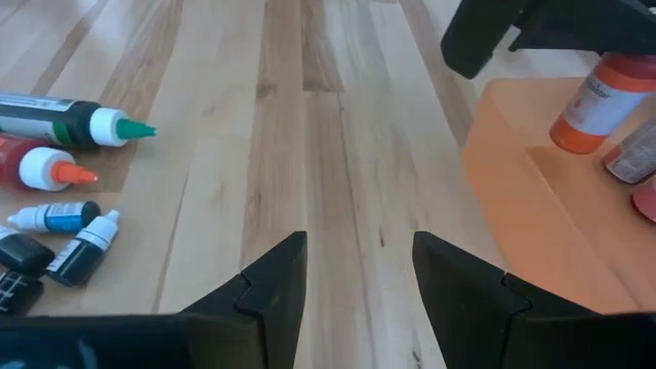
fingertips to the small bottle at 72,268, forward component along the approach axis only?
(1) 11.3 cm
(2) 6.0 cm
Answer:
2
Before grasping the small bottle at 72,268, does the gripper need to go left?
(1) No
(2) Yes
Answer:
2
